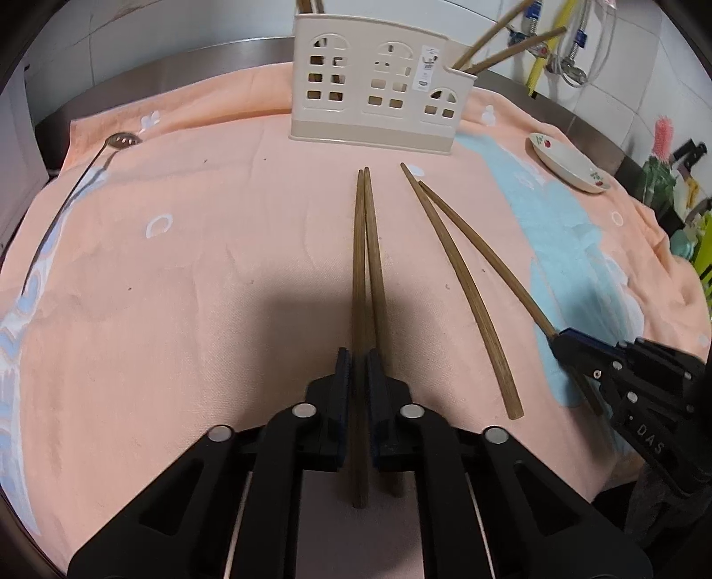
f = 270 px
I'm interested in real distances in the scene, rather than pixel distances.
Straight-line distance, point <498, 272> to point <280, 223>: 6.1 in.
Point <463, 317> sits 6.0 in from the camera.
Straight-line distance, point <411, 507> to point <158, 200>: 10.6 in.
